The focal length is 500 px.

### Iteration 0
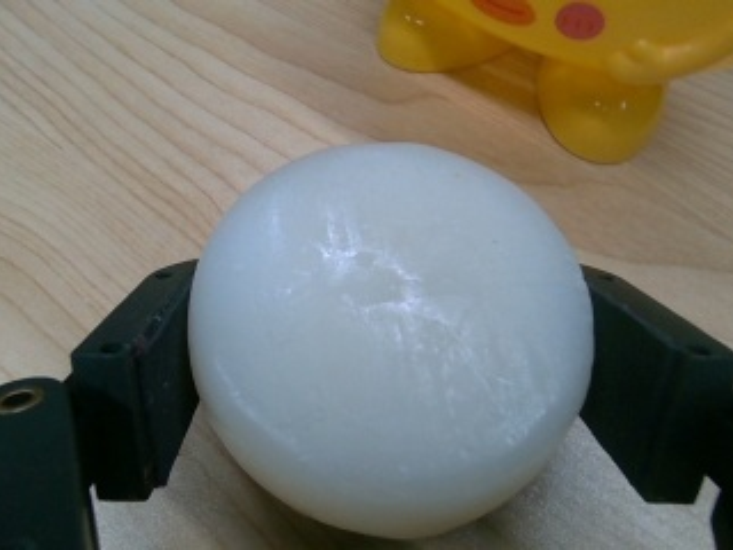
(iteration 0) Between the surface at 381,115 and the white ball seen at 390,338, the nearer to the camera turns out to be the white ball seen at 390,338.

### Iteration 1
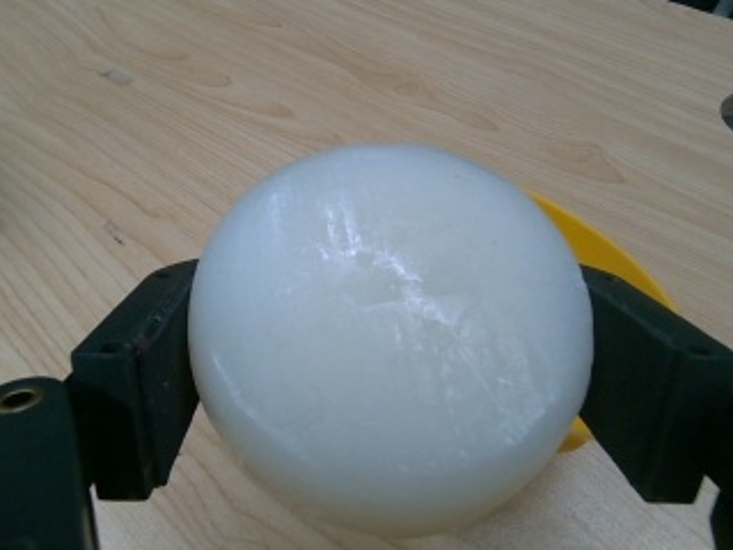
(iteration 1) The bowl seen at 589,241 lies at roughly 0.16 m from the camera.
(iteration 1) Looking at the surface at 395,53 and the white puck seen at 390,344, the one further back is the surface at 395,53.
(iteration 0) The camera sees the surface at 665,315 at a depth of 0.08 m.
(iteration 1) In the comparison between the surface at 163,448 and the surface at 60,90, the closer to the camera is the surface at 163,448.
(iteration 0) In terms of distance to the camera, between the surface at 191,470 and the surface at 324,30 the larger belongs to the surface at 324,30.
